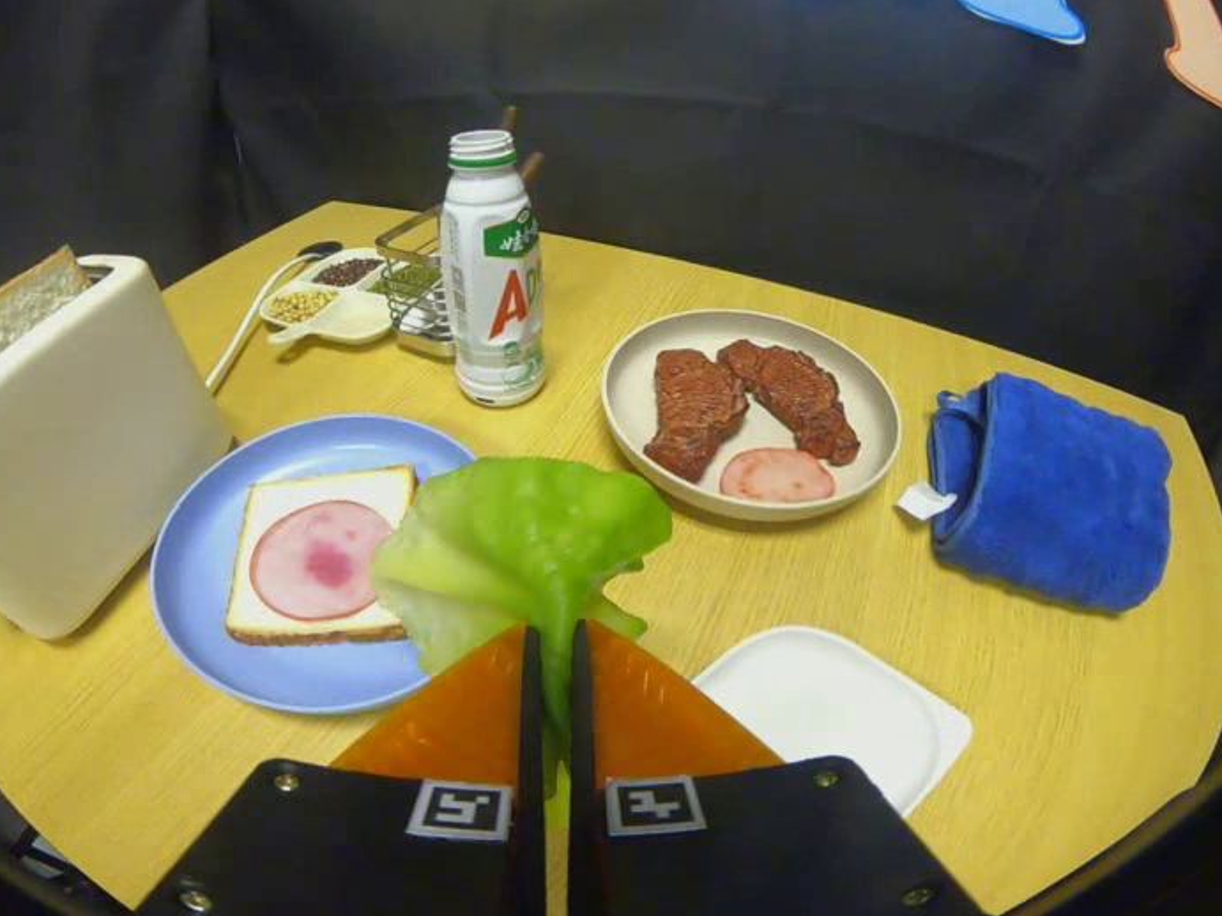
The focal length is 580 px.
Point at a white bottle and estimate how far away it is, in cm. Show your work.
Position in the image: (492, 273)
Edges: (441, 269), (538, 266)
Size in the image = √((538 − 441)² + (269 − 266)²) = 97 px
Physical size ≈ 6.0 cm
Distance = focal length × physical size ÷ size in the image = 580 × 6.0 ÷ 97 = 35.9 cm
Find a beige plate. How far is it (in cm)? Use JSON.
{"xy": [869, 414], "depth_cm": 35.7}
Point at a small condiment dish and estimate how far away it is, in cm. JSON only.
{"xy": [324, 305], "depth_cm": 51.6}
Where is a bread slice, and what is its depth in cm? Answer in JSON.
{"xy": [276, 609], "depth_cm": 25.8}
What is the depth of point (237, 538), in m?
0.304
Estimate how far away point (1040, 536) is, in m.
0.235
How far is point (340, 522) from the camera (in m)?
0.304
